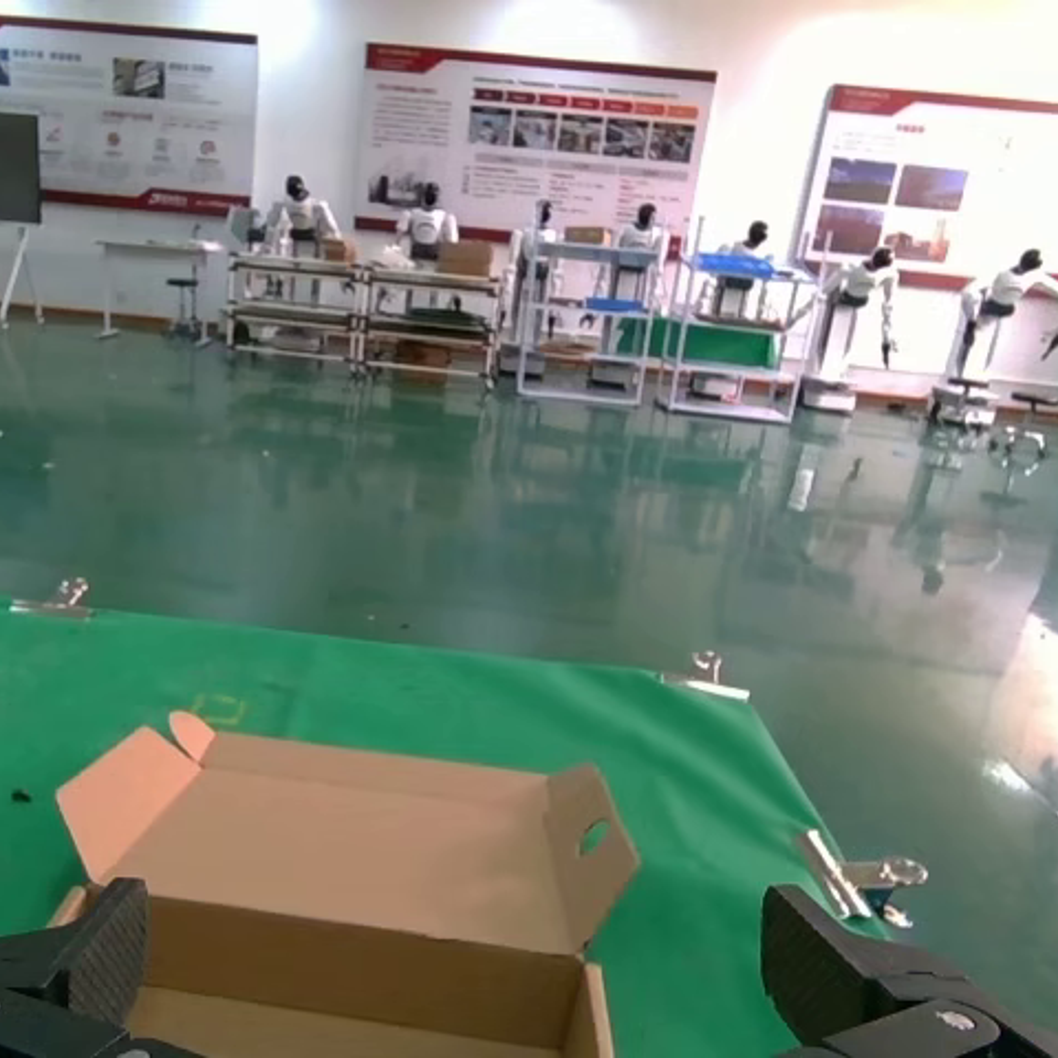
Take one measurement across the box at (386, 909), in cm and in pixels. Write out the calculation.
True size ≈ 25.6 cm
Edge pixels: (85, 870), (595, 936)
Size in the image = √((595 − 85)² + (936 − 870)²) = 514 px
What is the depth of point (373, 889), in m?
0.475
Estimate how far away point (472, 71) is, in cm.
548.2
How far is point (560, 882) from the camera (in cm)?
49.2
